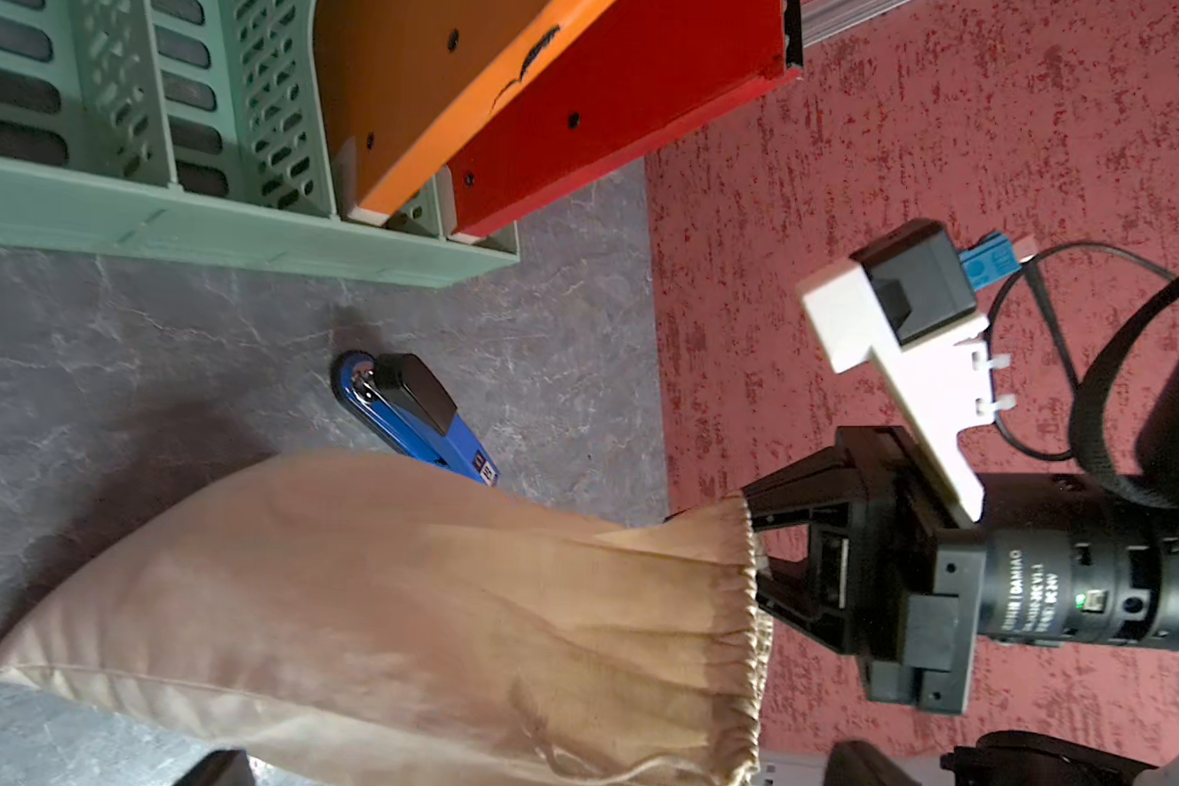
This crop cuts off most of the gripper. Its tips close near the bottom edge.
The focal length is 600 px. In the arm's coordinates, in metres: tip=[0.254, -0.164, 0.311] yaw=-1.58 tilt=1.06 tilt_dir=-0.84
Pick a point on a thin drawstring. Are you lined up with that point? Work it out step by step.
Thin drawstring: pixel (616, 774)
Spot straight below the gripper: (39, 626)
Offset right in the picture ≈ 0.080 m
Offset up in the picture ≈ -0.028 m
Picture right, in the arm's axes = (cos(yaw), sin(yaw)) = (cos(-1.58), sin(-1.58)) = (-0.009, -1.000)
Picture up, in the arm's axes = (-sin(yaw), cos(yaw)) = (1.000, -0.009)
Move = offset right × picture right + offset up × picture up = 0.080 × (-0.009, -1.000) + (-0.028) × (1.000, -0.009) = (-0.029, -0.080) m
New position = tip + move = (0.254, -0.164) + (-0.029, -0.080) = (0.225, -0.244) m
Distance to move = √((-0.029)² + (-0.080)²) = 0.085 m
Lined up (within 0.02 m)? 0.085 ≥ 0.02, so no
